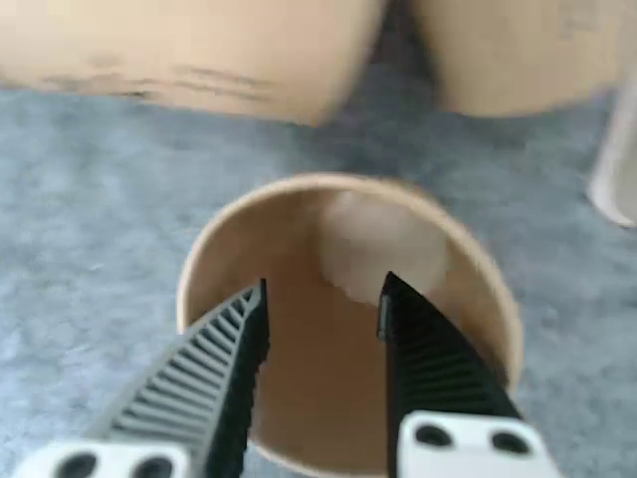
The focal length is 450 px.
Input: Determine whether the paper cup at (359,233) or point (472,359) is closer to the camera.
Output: point (472,359)
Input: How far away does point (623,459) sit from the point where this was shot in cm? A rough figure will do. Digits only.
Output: 23
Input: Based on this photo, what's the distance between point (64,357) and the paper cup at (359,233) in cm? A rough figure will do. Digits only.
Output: 14
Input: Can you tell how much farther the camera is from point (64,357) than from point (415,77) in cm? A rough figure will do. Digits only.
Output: 3
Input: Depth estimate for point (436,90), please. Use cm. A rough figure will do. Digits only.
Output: 16
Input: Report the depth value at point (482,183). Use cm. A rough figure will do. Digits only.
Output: 18
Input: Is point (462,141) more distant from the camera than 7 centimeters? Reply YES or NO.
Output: YES
